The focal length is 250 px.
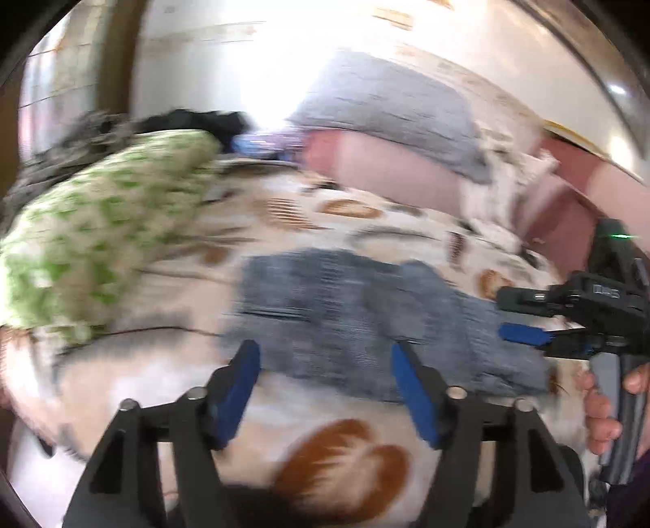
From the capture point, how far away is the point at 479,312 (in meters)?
0.320

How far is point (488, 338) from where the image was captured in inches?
11.08

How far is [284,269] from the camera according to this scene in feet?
0.872

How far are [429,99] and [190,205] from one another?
75.3 cm

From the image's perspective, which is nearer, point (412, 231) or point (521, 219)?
point (412, 231)

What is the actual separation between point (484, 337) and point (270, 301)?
28.0 cm

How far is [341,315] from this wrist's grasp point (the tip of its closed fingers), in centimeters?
11.6

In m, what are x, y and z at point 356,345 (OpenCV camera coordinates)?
(0.031, 0.061, 0.229)

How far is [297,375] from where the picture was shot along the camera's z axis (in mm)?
213

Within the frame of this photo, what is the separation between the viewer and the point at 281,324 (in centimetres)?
22.4

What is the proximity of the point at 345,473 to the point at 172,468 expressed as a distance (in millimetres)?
152

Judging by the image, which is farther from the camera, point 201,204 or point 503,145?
point 503,145

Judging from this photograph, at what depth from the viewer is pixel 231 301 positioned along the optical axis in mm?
282

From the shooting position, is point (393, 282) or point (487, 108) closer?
point (393, 282)

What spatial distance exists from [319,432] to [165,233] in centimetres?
34.2

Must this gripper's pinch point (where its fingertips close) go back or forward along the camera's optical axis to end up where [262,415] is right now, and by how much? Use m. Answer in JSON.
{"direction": "forward", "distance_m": 0.062}

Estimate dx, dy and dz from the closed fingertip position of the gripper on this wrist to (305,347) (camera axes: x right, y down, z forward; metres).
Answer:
(-0.016, 0.026, 0.087)

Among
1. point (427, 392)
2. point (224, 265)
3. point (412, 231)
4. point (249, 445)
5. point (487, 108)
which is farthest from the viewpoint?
point (487, 108)

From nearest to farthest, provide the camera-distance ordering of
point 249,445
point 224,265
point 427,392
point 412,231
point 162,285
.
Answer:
point 427,392, point 249,445, point 162,285, point 224,265, point 412,231

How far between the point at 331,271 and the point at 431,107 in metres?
0.688

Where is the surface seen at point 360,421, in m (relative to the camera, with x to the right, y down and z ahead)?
(0.035, 0.134, 0.209)

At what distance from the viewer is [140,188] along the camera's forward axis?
241 millimetres

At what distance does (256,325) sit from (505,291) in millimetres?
216

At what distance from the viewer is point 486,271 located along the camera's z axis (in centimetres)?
51.5

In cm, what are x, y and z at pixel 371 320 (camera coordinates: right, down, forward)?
(4.9, 4.2, 25.2)

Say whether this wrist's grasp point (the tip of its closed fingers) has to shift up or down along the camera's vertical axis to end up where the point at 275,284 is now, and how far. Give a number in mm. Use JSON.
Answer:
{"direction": "up", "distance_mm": 30}

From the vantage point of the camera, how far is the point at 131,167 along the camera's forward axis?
228 millimetres
